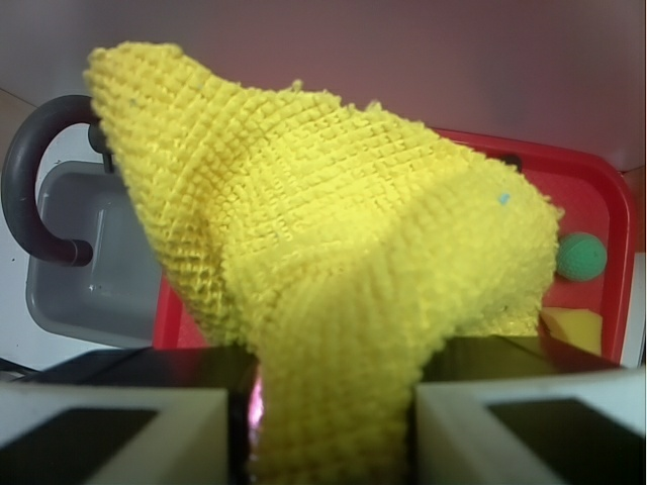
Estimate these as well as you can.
> Estimate the distance between the camera and the spot at pixel 547,312.
[A] 522 millimeters
[B] 270 millimeters
B
> Distance of the spot at pixel 546,80 from the lens?
[A] 208 millimeters
[B] 123 millimeters
A
> Which is more close to camera, the spot at pixel 140,325 or the spot at pixel 605,64?
[A] the spot at pixel 605,64
[B] the spot at pixel 140,325
A
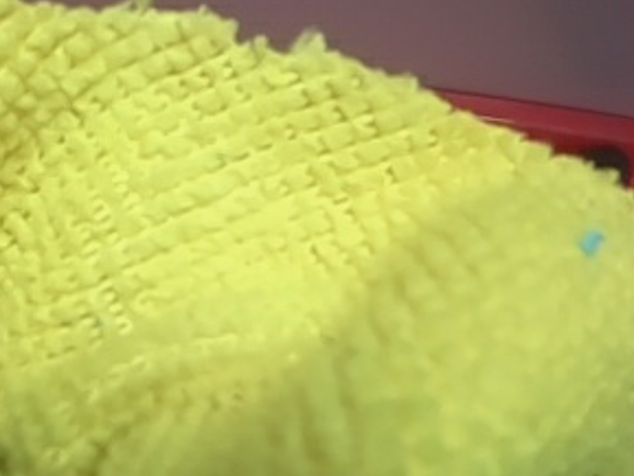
> Estimate the distance between the camera and the spot at pixel 297,9.
[A] 195 millimeters
[B] 276 millimeters
[C] 137 millimeters
B
> Distance of the spot at pixel 483,5 from the lens?
[A] 389 millimeters
[B] 185 millimeters
[C] 268 millimeters
C
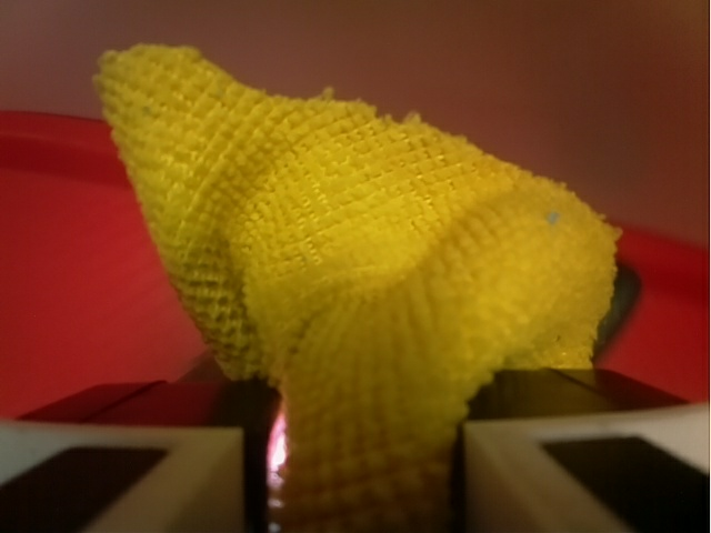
> Estimate the distance between the camera and the spot at pixel 30,294.
[A] 137 millimeters
[B] 75 millimeters
[C] 41 millimeters
[D] 23 millimeters
A
> Distance of the spot at pixel 104,231 from the lens?
[A] 65 millimeters
[B] 13 millimeters
[C] 29 millimeters
[D] 142 millimeters
D
